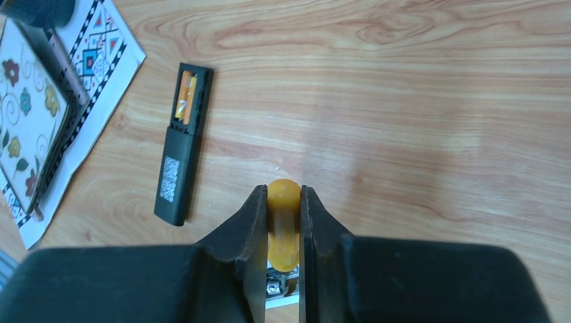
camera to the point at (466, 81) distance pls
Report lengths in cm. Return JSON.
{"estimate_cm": 16.5}
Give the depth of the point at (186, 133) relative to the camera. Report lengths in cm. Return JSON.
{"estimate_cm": 26.1}
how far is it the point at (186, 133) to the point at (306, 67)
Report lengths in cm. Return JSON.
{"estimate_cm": 12.3}
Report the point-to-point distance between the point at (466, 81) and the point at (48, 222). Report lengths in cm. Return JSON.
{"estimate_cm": 55.0}
